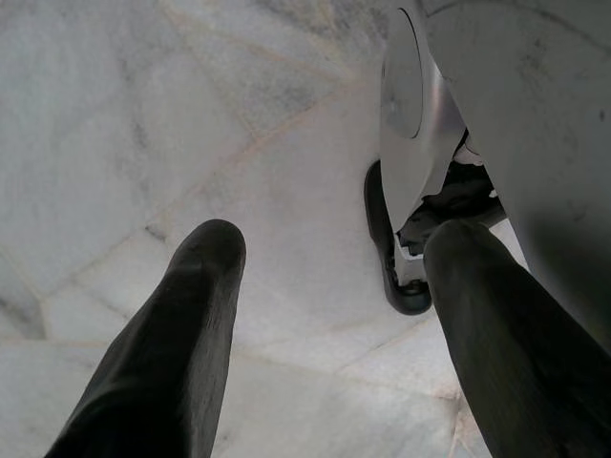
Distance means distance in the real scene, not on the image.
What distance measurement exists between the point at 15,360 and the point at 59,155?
0.301m

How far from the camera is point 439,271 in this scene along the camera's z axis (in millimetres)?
94

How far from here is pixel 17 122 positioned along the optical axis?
1.612 ft

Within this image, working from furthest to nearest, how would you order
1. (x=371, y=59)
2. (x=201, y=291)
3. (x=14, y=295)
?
1. (x=14, y=295)
2. (x=371, y=59)
3. (x=201, y=291)

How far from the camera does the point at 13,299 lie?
528 mm

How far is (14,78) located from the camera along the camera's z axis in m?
0.484

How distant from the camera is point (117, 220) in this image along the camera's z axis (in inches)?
19.86

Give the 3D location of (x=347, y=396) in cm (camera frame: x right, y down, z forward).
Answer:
(4.4, 22.4, 51.5)

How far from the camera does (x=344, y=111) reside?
471 millimetres

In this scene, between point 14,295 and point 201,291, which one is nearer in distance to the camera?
point 201,291

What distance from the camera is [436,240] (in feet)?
0.321

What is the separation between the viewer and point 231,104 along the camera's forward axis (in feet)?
1.562

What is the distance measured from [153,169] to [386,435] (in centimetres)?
46.9

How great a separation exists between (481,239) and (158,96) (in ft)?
1.599

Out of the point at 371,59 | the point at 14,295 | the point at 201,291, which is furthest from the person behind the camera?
the point at 14,295

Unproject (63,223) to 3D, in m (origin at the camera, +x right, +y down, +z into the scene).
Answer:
(-0.338, -0.008, 0.510)

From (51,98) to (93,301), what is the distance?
272mm

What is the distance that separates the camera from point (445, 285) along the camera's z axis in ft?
0.295

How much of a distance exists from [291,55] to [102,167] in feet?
0.927

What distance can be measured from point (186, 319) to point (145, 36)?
1.695 ft

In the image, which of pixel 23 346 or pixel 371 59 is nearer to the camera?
pixel 371 59

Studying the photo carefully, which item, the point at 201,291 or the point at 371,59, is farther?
the point at 371,59

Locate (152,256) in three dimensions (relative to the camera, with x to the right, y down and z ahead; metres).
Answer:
(-0.216, 0.035, 0.508)
